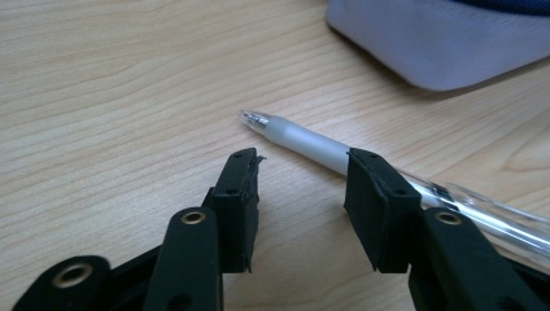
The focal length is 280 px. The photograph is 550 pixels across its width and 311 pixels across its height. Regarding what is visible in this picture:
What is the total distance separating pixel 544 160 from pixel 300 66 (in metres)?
0.12

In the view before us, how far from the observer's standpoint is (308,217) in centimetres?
11.1

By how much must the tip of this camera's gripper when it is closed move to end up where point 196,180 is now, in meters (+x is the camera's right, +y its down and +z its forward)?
(-0.043, 0.003, 0.005)

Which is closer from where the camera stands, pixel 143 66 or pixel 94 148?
pixel 94 148

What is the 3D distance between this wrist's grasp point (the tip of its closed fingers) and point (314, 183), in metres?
0.01

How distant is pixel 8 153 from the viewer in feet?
0.41

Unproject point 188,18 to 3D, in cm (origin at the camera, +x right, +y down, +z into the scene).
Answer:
(-5.4, -8.6, 17.6)

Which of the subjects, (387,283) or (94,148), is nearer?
(387,283)

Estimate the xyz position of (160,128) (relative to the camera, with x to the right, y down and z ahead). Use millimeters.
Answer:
(-54, -13, 132)

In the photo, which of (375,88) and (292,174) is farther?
(375,88)

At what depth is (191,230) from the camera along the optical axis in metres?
0.06

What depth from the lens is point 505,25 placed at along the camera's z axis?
103mm

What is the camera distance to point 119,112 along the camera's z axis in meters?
0.14

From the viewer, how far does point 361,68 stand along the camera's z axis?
0.15 m

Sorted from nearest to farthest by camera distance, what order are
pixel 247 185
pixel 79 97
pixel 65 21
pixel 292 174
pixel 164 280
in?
pixel 164 280 < pixel 247 185 < pixel 292 174 < pixel 79 97 < pixel 65 21

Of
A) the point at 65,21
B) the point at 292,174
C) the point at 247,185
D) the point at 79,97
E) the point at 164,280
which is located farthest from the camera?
the point at 65,21

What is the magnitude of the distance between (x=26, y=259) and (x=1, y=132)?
0.220 feet

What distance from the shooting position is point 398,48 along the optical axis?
0.13 metres

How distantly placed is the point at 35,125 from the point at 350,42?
0.17 metres

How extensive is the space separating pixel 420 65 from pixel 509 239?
7.7 centimetres

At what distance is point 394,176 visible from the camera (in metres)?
0.08

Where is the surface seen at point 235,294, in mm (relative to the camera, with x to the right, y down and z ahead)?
(-14, 48, 97)

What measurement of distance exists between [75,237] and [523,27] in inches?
7.27

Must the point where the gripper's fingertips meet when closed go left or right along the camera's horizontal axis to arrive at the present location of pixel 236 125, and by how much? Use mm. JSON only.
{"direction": "left", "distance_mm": 28}

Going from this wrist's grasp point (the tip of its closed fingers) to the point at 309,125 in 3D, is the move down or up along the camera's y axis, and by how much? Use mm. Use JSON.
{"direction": "up", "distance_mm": 22}

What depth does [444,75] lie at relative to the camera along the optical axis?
0.407 ft

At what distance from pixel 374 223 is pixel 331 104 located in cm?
7.9
